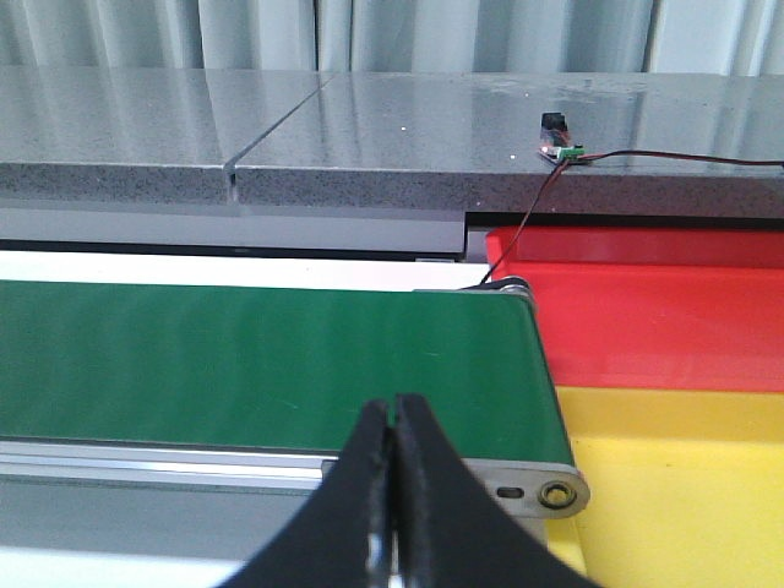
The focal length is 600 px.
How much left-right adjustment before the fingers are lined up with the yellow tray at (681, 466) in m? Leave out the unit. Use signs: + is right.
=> +0.164
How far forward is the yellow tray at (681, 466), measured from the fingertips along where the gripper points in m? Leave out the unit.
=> 0.192
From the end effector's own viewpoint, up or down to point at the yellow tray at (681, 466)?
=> down
